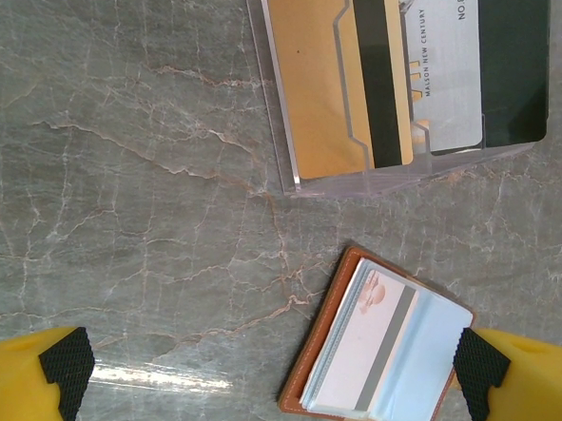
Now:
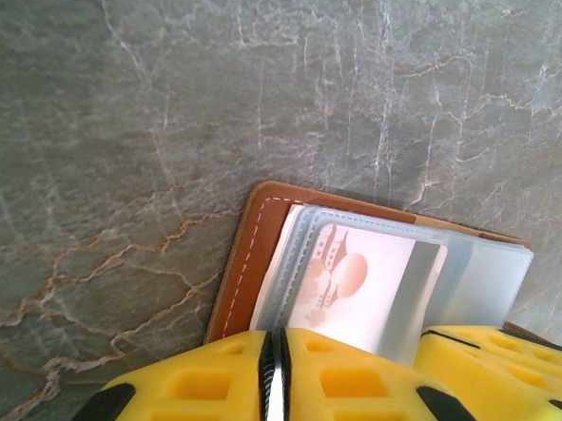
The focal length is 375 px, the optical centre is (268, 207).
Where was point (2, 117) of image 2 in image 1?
[309, 216]
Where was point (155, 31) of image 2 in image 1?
[345, 200]
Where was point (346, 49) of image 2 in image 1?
[393, 210]
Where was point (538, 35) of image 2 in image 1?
[468, 213]
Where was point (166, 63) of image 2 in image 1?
[345, 208]
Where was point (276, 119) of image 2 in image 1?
[369, 229]
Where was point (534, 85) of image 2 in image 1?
[469, 234]
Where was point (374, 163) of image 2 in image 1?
[398, 253]
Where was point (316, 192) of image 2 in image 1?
[378, 258]
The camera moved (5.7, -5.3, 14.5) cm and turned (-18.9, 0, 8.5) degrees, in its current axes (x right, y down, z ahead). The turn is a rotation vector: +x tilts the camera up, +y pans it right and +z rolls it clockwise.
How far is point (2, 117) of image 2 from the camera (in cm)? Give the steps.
Same point in image 1: (309, 216)
Lens distortion: small
Corrected for the turn = (309, 216) rotated by (18.9, 0, -8.5) degrees = (302, 82)
Parallax in x = 302 - 2 = 300 px
Pixels from centre = 302 - 268 = 34 px
Depth = (focal length * move right - pixels from centre * move ahead) / parallax = (375 * 5.7 - 34 * 14.5) / 300 = (2137.5 - 493) / 300 = 1644.5 / 300 = 5.5 cm
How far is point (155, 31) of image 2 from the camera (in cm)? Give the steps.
Same point in image 1: (345, 200)
Lens distortion: small
Corrected for the turn = (345, 200) rotated by (18.9, 0, -8.5) degrees = (339, 59)
Parallax in x = 339 - 155 = 184 px
Pixels from centre = 339 - 268 = 71 px
Depth = (focal length * move right - pixels from centre * move ahead) / parallax = (375 * 5.7 - 71 * 14.5) / 184 = (2137.5 - 1029.5) / 184 = 1108 / 184 = 6.0 cm
